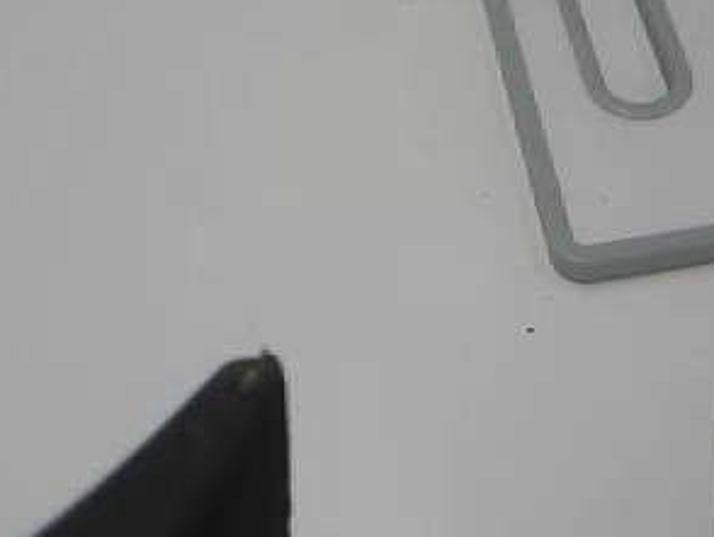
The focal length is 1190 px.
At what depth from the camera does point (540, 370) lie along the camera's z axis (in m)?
0.379

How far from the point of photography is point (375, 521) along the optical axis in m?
0.360

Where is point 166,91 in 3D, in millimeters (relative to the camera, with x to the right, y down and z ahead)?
(-72, -68, 460)

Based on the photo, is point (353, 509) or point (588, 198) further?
point (588, 198)

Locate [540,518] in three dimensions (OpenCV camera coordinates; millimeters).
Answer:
(54, 72, 354)

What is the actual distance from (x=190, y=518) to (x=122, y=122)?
1.240 feet

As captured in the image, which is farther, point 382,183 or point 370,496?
point 382,183

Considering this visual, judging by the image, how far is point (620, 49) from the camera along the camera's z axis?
44.3cm

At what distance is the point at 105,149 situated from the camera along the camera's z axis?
17.64 inches

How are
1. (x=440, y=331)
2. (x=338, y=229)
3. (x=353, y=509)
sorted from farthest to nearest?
(x=338, y=229) → (x=440, y=331) → (x=353, y=509)

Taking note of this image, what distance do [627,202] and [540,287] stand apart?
0.043 m

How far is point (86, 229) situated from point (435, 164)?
0.124 meters

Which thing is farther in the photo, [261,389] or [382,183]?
[382,183]

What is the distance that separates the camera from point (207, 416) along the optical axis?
0.345 ft

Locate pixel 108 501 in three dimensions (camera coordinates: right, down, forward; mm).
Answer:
(-18, 17, 93)

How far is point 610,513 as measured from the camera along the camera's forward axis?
352 millimetres

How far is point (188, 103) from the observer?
0.455 meters

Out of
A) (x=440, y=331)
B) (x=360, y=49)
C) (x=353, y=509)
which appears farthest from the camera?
(x=360, y=49)

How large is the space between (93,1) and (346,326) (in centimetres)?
19.0

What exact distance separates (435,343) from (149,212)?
11.5 cm

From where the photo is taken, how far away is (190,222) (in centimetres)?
42.5

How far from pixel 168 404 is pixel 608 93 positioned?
18.6 cm

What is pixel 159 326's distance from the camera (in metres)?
0.404
